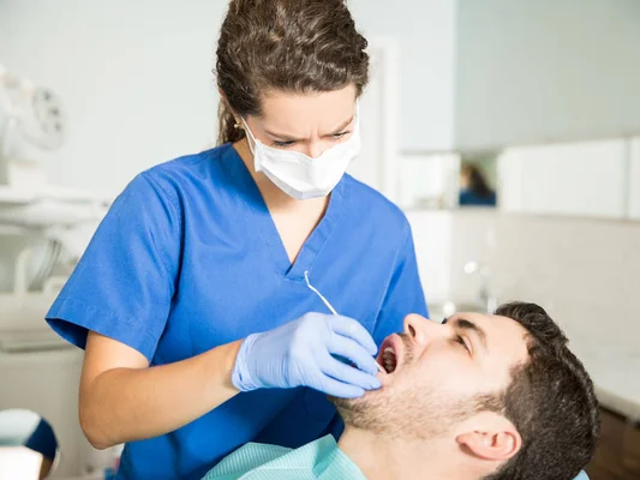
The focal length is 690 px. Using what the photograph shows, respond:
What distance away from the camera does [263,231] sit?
129cm

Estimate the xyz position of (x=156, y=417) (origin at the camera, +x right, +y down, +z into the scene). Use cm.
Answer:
(-24, 26, 102)

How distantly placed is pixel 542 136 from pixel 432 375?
80.0 inches

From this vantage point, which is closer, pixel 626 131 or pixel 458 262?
pixel 626 131

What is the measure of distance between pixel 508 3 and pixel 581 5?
59cm

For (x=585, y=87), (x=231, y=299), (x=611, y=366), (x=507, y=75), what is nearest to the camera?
(x=231, y=299)

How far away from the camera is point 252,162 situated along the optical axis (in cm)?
130

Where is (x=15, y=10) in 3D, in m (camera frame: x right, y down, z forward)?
(-1.40, -1.06, 3.18)

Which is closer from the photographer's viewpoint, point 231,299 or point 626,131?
point 231,299

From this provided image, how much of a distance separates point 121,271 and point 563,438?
0.82 m

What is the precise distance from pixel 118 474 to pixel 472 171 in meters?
2.66

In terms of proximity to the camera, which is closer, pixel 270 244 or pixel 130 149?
pixel 270 244

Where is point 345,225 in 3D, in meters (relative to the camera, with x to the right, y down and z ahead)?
(0.05, -0.03, 1.36)

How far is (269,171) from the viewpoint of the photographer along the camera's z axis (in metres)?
1.20

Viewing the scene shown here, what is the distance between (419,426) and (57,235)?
201cm

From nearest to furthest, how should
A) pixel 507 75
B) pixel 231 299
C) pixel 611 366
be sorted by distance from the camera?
pixel 231 299 < pixel 611 366 < pixel 507 75

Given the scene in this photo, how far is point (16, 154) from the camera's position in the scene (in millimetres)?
3207

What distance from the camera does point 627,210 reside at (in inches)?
95.7

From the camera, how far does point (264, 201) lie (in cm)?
132

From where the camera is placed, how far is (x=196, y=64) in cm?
350

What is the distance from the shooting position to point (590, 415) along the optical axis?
4.07 feet

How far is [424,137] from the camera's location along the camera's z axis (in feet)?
12.5

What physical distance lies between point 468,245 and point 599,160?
3.52 feet
